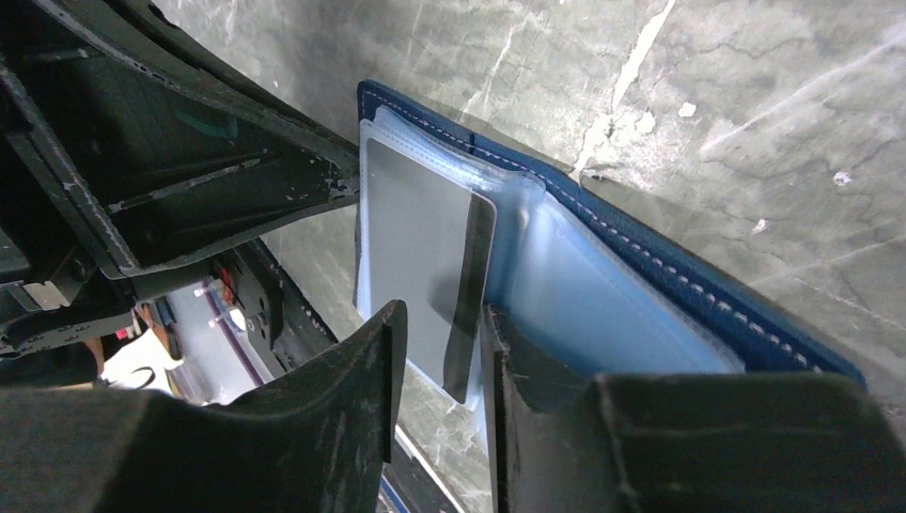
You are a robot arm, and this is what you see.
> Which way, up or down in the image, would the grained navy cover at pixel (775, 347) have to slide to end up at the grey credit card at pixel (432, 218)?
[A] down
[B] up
[B] up
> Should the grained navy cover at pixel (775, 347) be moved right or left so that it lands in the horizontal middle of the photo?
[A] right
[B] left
[B] left
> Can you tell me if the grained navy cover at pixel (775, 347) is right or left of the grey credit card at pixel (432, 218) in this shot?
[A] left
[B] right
[B] right
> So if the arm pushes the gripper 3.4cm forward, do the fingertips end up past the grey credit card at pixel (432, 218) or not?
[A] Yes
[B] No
[A] Yes
